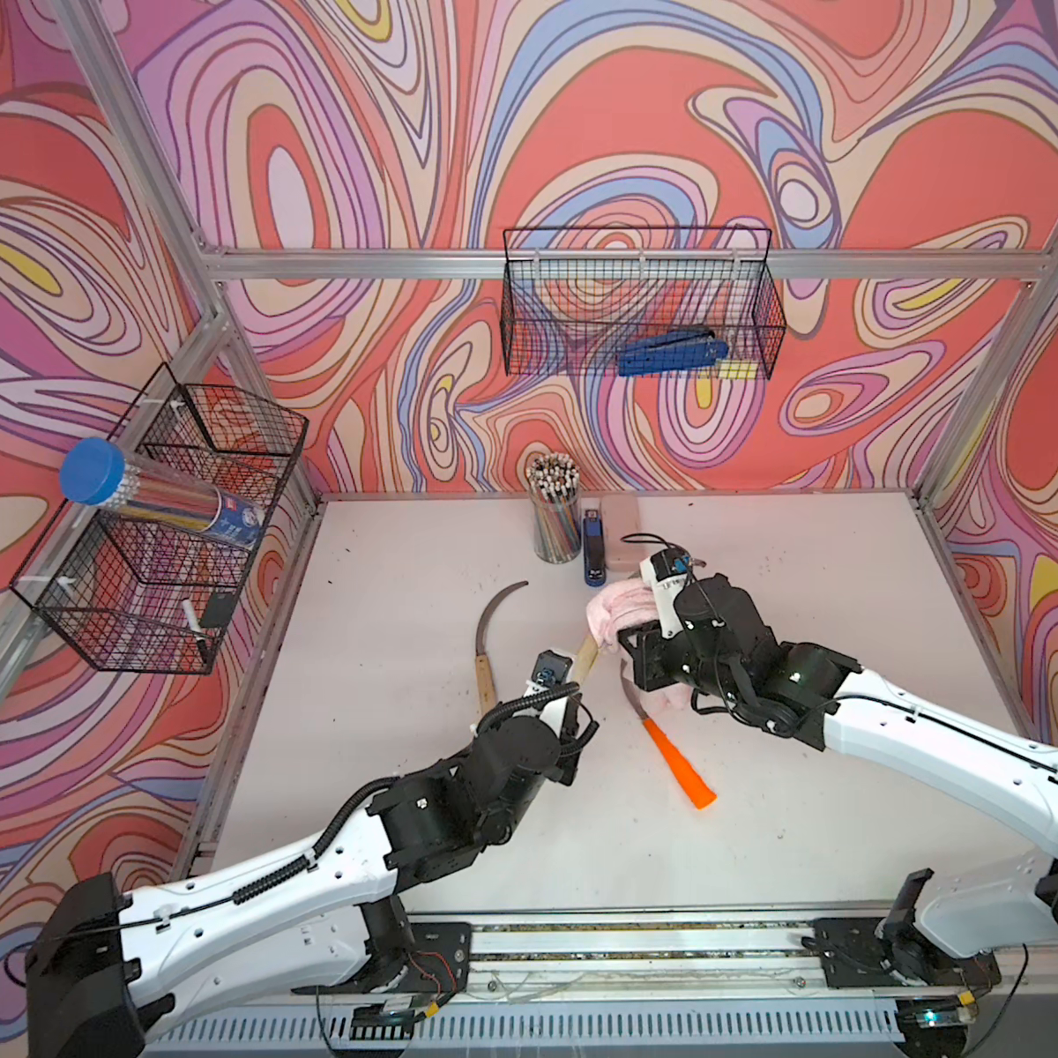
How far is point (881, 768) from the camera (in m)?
0.53
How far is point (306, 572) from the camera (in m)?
1.12
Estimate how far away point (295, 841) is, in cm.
50.6
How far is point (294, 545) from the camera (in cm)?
121.1
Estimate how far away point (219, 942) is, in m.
0.44
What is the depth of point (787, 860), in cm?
82.9
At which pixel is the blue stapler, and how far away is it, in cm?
(593, 527), 114.0 cm
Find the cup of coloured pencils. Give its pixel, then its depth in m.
(556, 523), 1.051 m
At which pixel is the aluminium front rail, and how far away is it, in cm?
(450, 957), 74.3 cm
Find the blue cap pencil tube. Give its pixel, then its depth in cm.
(240, 520), 77.5 cm
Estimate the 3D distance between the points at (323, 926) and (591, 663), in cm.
37.4
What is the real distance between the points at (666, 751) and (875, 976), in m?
0.34
